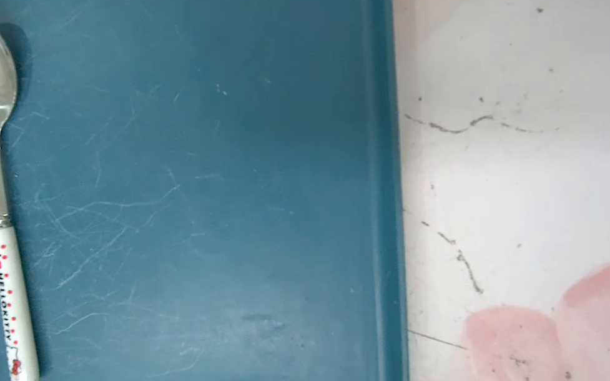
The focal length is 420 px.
How far apart, point to point, are pixel x=294, y=256 and pixel x=87, y=378 (inches)? Tell me briefly.

Best guess: 5.0 inches.

Is the camera more than 5.8 inches away from pixel x=294, y=256?

yes

What is the depth value of pixel x=105, y=330 (inches)? Tell me briefly.

The depth is 7.8 inches.

From the camera, how far is pixel x=87, y=378 (inches)? Tell me briefly.

It's about 8.0 inches away.

Compute the depth of pixel x=213, y=150 in camera coordinates. (in inches) Tell me briefly.

It's 7.3 inches away.

Is the gap between the camera and pixel x=485, y=272 smaller than 4 inches?

no

